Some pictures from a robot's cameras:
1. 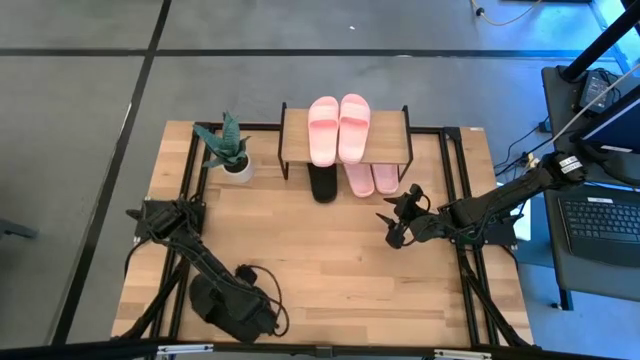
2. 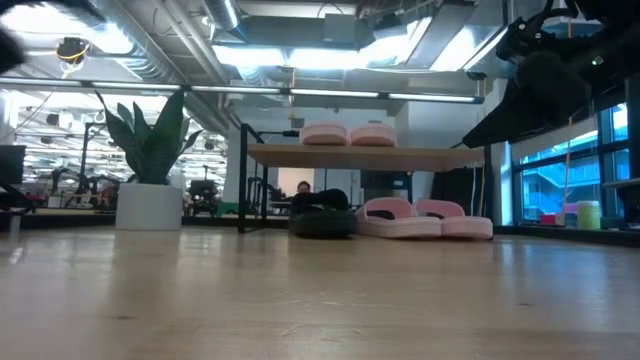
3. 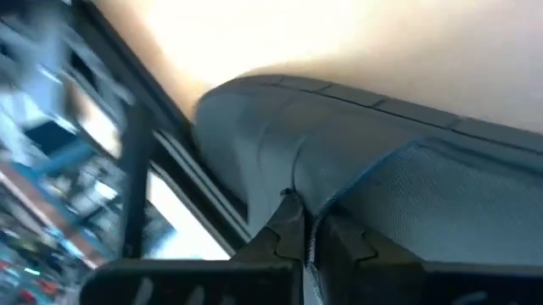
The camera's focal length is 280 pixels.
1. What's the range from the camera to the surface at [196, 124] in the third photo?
18.8 centimeters
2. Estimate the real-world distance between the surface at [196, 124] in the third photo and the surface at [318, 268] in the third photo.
14.0 centimeters
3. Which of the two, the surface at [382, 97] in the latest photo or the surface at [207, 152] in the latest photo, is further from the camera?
The surface at [207, 152] in the latest photo
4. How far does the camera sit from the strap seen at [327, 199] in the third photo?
8.8 centimeters
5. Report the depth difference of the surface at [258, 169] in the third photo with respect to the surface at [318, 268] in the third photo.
6.3 centimeters
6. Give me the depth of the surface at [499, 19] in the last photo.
9.4 centimeters
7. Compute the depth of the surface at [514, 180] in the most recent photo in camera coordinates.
8.5 centimeters
